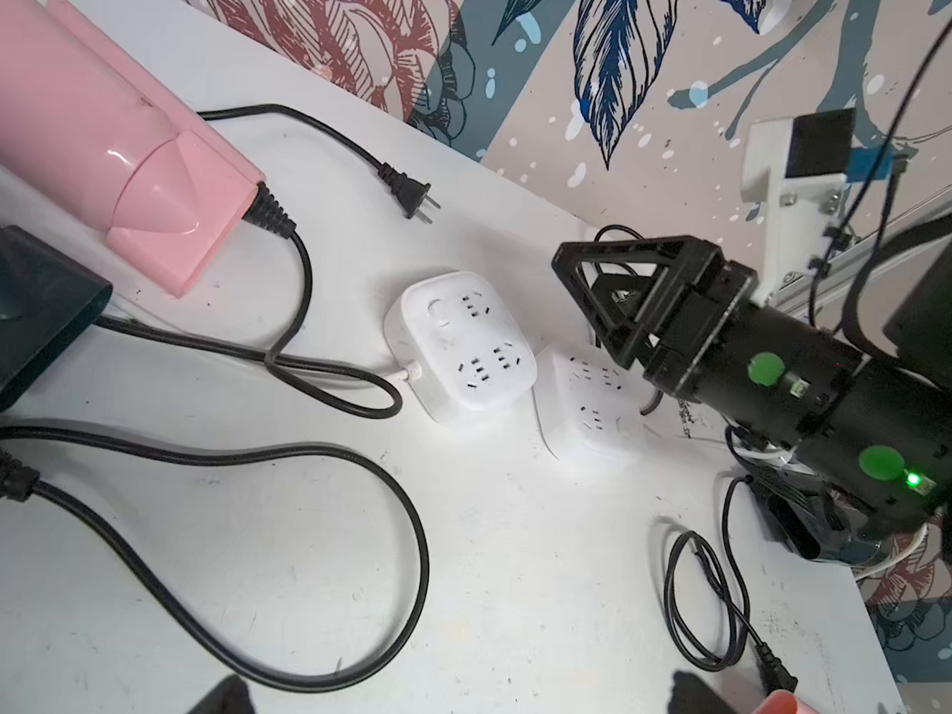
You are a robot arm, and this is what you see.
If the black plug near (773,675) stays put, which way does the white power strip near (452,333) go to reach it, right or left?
Right
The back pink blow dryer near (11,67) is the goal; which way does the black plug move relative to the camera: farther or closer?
Closer
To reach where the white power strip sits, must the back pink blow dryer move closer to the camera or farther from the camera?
Farther
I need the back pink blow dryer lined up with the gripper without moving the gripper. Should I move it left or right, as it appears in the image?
Right
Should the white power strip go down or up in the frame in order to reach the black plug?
Down
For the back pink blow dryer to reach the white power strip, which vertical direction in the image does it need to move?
Down
